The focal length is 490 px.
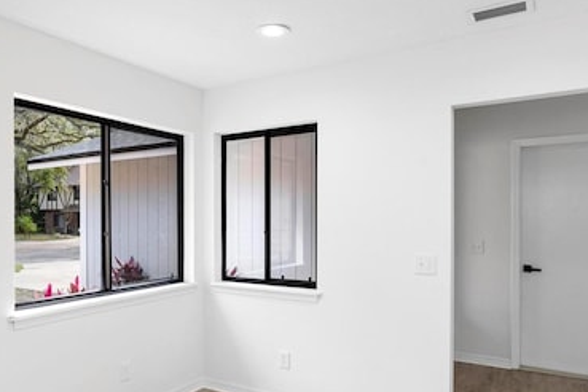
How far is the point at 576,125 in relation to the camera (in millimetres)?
4560

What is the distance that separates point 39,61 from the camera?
2.68 m

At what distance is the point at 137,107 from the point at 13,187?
111 cm

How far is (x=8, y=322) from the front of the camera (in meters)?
2.46

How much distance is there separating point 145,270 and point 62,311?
99cm

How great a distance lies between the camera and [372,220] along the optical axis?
132 inches

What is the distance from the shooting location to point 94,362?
2.96 metres

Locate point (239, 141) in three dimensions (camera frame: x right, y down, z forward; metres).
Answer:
(-0.47, -0.45, 4.10)

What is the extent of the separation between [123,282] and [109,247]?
323 mm

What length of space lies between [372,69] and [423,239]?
1.17 metres

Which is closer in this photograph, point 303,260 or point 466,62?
point 466,62

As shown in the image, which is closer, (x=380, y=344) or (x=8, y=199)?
(x=8, y=199)

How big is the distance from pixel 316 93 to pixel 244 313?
1759 millimetres

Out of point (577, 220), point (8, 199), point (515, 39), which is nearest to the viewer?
point (8, 199)

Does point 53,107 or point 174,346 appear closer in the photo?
point 53,107

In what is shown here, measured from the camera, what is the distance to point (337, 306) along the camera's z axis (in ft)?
11.3

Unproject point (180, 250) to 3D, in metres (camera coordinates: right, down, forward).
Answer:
(-0.94, 0.46, 3.95)

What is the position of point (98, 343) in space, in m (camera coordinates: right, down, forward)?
(-1.27, 0.95, 2.99)

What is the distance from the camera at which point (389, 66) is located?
334 centimetres

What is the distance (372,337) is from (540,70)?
1.87 m

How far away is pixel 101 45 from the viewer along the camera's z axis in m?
2.97

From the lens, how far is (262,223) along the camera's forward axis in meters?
3.99

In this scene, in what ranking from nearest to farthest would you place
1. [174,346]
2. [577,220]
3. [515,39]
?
[515,39] < [174,346] < [577,220]
